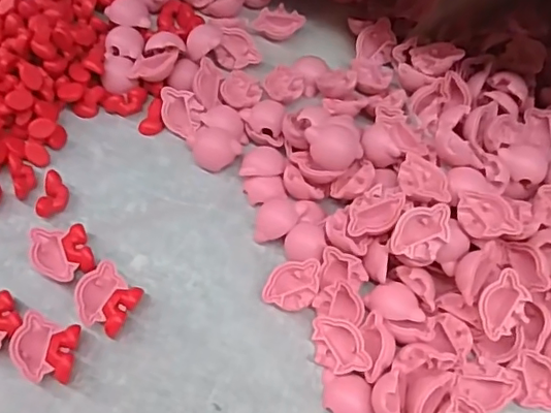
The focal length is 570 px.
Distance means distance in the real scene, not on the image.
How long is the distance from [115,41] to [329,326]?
0.25 meters

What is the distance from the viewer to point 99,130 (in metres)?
0.40

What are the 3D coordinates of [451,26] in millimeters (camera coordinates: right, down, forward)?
(128, -131, 426)

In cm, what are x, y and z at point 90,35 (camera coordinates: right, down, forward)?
(-13.6, -12.5, 42.0)

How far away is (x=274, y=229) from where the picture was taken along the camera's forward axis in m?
0.36

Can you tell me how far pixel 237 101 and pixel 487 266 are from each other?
0.19 metres

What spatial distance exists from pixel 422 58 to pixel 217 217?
0.18m

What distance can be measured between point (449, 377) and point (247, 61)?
25.1cm

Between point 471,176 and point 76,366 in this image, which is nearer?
point 76,366

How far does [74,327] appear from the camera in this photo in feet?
1.02

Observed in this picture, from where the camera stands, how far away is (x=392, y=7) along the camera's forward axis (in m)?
0.44

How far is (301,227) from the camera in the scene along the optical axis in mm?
354

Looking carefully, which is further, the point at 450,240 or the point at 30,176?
the point at 30,176

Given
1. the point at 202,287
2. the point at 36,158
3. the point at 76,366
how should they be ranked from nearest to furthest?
the point at 76,366, the point at 202,287, the point at 36,158

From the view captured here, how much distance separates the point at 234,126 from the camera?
395mm

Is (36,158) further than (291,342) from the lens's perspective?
Yes

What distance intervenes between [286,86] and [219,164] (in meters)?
0.07

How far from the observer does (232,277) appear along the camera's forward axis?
348 millimetres

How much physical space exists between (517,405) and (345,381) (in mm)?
97

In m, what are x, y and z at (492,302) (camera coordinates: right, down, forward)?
(0.121, 0.054, 0.323)

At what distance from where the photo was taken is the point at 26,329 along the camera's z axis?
30.6 cm

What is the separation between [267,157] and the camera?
376mm

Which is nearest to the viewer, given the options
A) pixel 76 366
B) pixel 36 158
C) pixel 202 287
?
pixel 76 366
